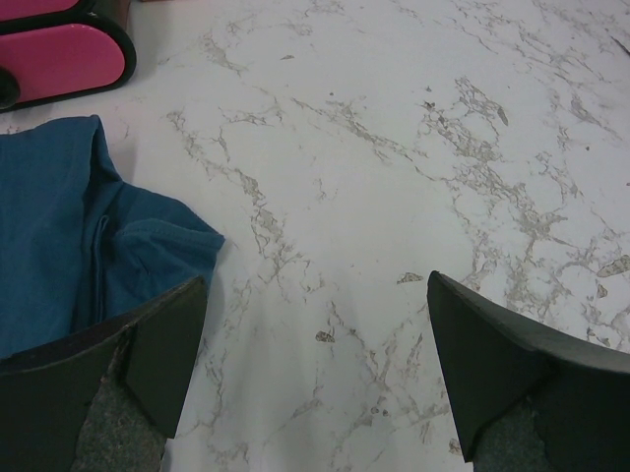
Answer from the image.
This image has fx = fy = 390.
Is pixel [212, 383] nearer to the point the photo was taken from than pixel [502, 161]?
Yes
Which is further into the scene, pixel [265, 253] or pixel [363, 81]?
Pixel [363, 81]
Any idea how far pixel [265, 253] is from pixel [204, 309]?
9.7 centimetres
